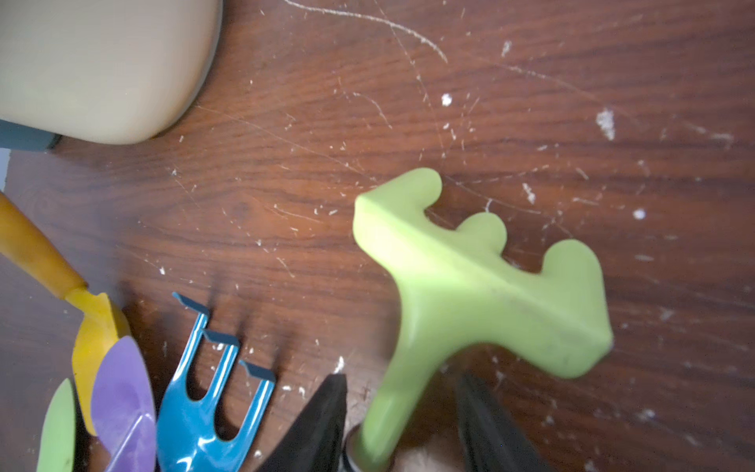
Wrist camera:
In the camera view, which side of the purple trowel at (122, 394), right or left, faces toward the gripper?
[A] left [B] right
[B] right

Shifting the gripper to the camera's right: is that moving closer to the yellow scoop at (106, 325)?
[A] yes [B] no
[B] no

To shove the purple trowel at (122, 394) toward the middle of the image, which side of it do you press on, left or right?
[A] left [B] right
[A] left

